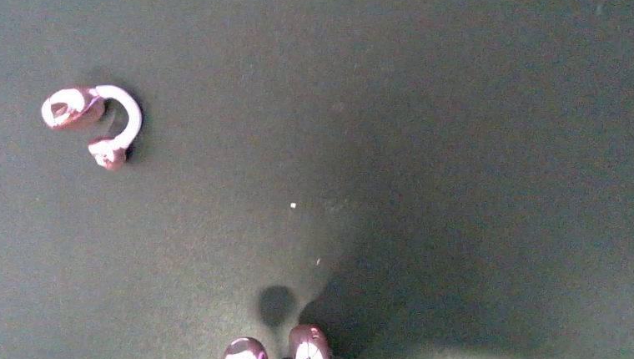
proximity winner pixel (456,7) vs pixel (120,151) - pixel (456,7)
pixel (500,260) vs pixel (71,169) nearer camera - pixel (500,260)
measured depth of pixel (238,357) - 4.4 inches
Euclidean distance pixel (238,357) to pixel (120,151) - 3.0 inches
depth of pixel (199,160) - 4.5 inches
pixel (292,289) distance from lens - 4.4 inches
